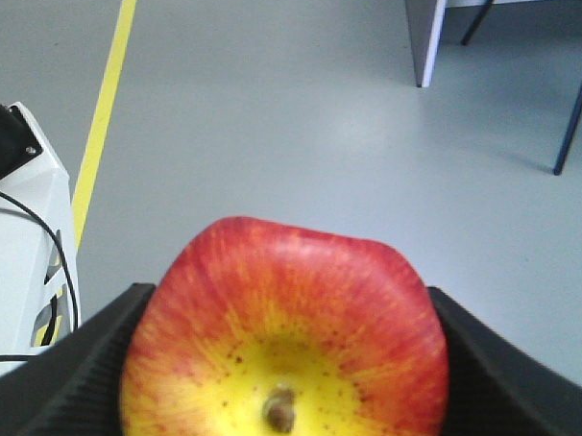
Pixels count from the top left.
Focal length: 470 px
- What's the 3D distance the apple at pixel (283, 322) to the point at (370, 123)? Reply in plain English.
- The distance from the apple at pixel (283, 322) to the point at (370, 123) is 1.36 m.
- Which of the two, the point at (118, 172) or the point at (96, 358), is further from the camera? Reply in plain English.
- Between the point at (118, 172) and the point at (96, 358), the greater distance from the camera belongs to the point at (118, 172).
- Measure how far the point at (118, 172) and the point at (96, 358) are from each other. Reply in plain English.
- The straight-line distance between the point at (118, 172) and the point at (96, 358) is 1.44 m.
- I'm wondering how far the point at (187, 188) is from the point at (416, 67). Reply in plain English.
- The straight-line distance between the point at (416, 67) and the point at (187, 188) is 0.79 m.
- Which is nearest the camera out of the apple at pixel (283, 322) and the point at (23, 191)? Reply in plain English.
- Of the point at (23, 191) and the apple at pixel (283, 322), the one nearer the lens is the apple at pixel (283, 322).
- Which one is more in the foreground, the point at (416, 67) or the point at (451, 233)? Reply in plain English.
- Looking at the point at (416, 67) and the point at (451, 233), what sits nearer the lens is the point at (451, 233).
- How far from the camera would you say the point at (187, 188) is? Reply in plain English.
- In camera coordinates, the point at (187, 188) has a depth of 1.38 m.
